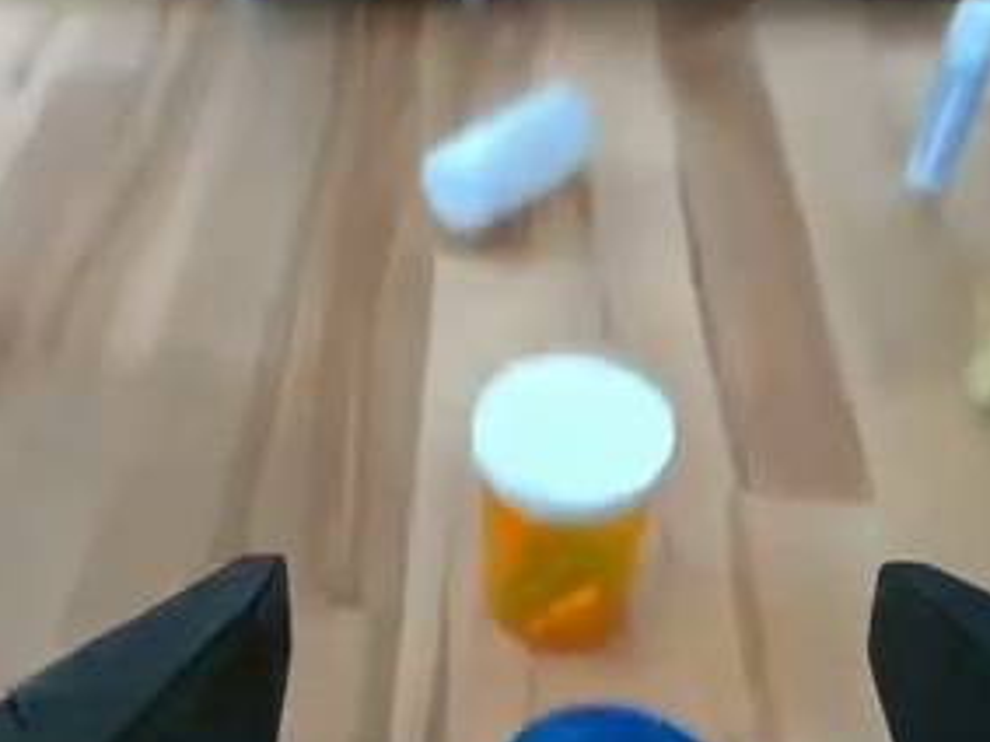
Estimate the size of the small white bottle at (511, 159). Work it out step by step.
True span: about 6.9 cm
Endpoints: (428, 205), (591, 117)
Span in pixels = sqrt((591 - 428)^2 + (205 - 117)^2) = 185 px
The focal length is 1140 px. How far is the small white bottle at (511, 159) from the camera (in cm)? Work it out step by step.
Distance = focal length * true span / span in pixels = 1140 * 6.9 / 185 = 42.5 cm
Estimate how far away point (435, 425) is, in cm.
34.6
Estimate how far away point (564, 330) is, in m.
0.375
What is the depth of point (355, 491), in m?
0.328
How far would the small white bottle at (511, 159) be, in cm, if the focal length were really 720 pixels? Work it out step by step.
Distance = focal length * true span / span in pixels = 720 * 6.9 / 185 = 26.9 cm
